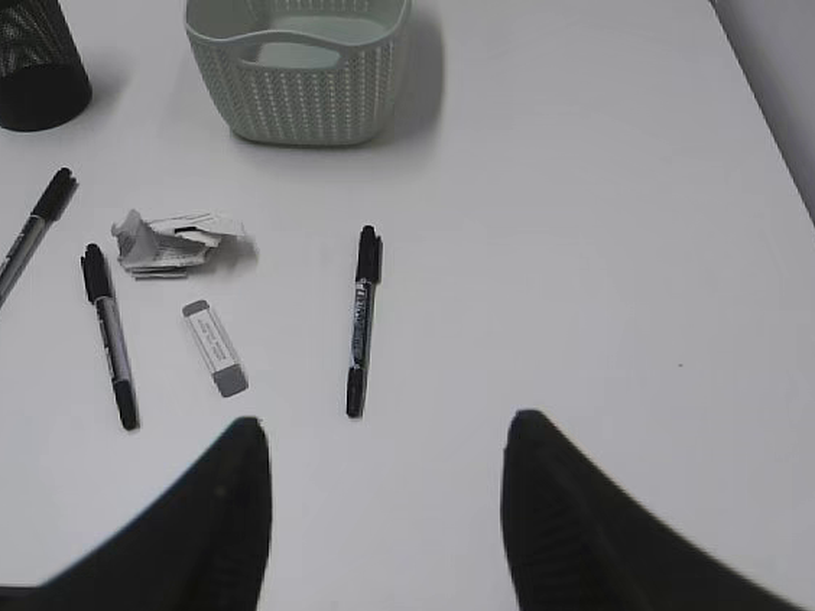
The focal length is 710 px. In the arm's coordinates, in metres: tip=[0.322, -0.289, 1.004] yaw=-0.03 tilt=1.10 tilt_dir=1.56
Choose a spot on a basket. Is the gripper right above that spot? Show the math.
Basket: at (305, 72)
Where the gripper would land: below the image
Offset right in the image ~ -0.054 m
Offset up in the image ~ 0.353 m
Image right, in the arm's axes = (cos(yaw), sin(yaw)) = (cos(-0.03), sin(-0.03)) = (1.000, -0.030)
Image up, in the arm's axes = (-sin(yaw), cos(yaw)) = (0.030, 1.000)
Move = offset right * image right + offset up * image up = -0.054 * (1.000, -0.030) + 0.353 * (0.030, 1.000) = (-0.043, 0.355) m
Goal = tip + move = (0.322, -0.289) + (-0.043, 0.355) = (0.279, 0.066) m
Distance to move = sqrt((-0.043)**2 + 0.355**2) = 0.358 m
Lined up (within 0.02 m)? 0.358 >= 0.02, so no
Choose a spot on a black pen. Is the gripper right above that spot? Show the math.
Black pen: at (370, 244)
Where the gripper would land: below the image
Offset right in the image ~ -0.015 m
Offset up in the image ~ 0.260 m
Image right, in the arm's axes = (cos(yaw), sin(yaw)) = (cos(-0.03), sin(-0.03)) = (1.000, -0.030)
Image up, in the arm's axes = (-sin(yaw), cos(yaw)) = (0.030, 1.000)
Move = offset right * image right + offset up * image up = -0.015 * (1.000, -0.030) + 0.260 * (0.030, 1.000) = (-0.007, 0.260) m
Goal = tip + move = (0.322, -0.289) + (-0.007, 0.260) = (0.315, -0.029) m
Distance to move = sqrt((-0.007)**2 + 0.260**2) = 0.260 m
Lined up (within 0.02 m)? 0.260 >= 0.02, so no
